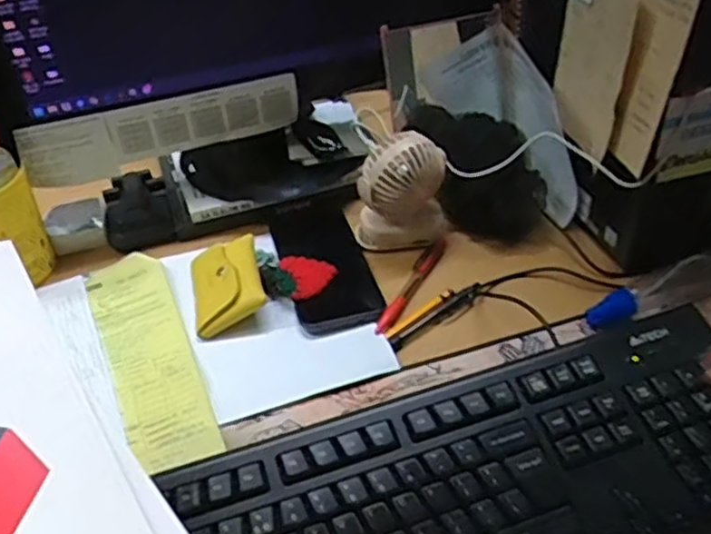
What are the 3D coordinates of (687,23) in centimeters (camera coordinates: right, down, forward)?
(22.3, -16.3, 46.6)

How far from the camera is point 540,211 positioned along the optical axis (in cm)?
65.2

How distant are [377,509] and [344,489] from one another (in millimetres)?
23

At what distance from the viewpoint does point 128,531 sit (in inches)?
12.48

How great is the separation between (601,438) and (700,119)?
0.258 metres

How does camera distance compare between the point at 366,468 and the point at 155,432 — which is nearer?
the point at 366,468

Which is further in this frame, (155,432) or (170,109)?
(170,109)

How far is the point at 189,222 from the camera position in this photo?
67.9 cm

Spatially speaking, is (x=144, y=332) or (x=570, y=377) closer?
(x=570, y=377)

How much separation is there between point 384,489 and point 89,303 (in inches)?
13.31

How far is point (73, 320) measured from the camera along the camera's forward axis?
1.975 feet

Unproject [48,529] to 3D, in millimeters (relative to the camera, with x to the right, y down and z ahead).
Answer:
(-136, 116, 307)

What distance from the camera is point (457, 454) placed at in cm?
43.4

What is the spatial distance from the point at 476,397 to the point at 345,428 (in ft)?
0.291

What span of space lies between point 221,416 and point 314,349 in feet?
0.303

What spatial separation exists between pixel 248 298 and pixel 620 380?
0.958 feet

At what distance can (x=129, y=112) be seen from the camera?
63.1 centimetres

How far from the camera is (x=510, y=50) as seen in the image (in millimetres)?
698

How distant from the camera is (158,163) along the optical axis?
0.767 meters

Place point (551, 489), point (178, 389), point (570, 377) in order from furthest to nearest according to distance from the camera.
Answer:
point (178, 389) > point (570, 377) > point (551, 489)

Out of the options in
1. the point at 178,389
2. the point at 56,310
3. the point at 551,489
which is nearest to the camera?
the point at 551,489

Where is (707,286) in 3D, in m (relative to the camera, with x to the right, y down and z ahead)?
(0.298, 0.016, 0.593)

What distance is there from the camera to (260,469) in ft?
1.393
